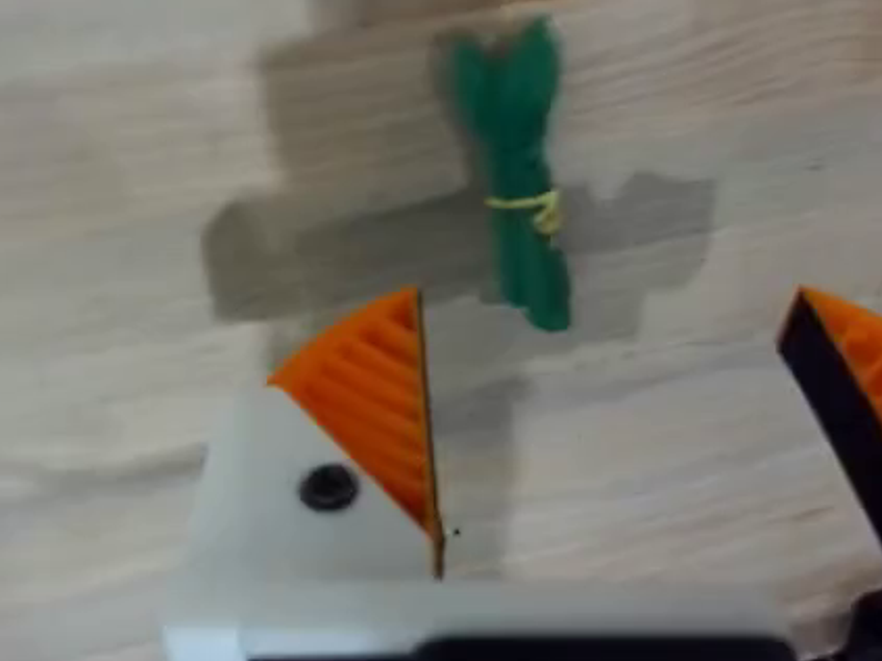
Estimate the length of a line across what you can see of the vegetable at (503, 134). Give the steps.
Real span ≈ 9.4 cm
Edge pixels: (499, 34), (512, 304)
Span in pixels = sqrt((512 - 499)^2 + (304 - 34)^2) = 270 px
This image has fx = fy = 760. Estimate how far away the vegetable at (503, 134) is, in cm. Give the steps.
Distance = focal length * real span / span in pixels = 760 * 9.4 / 270 = 26.5 cm
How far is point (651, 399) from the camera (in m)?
0.32
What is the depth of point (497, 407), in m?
0.30
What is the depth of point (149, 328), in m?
0.26
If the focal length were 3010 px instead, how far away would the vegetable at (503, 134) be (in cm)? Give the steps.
Distance = focal length * real span / span in pixels = 3010 * 9.4 / 270 = 104.8 cm
